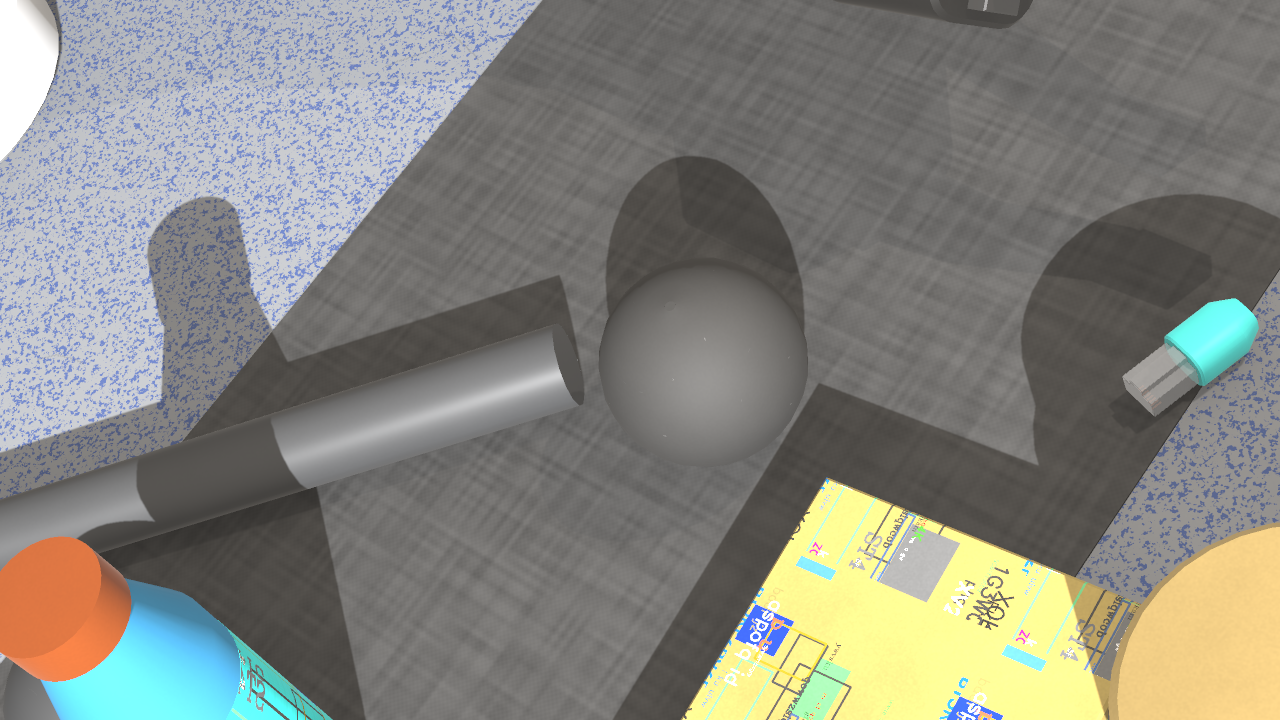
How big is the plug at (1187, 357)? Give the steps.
Physical span ~ 3.7 cm
Edge pixels: (1135, 398), (1249, 311)
Apparent span = sqrt((1249 - 1135)**2 + (398 - 311)**2) = 143 px
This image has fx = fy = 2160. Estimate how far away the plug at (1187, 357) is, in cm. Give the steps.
Distance = focal length * physical span / apparent span = 2160 * 3.7 / 143 = 55.9 cm
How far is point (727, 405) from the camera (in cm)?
55.9
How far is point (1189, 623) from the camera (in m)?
0.413
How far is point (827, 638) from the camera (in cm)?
52.0
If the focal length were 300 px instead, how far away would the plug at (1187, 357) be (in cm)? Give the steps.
Distance = focal length * physical span / apparent span = 300 * 3.7 / 143 = 7.8 cm
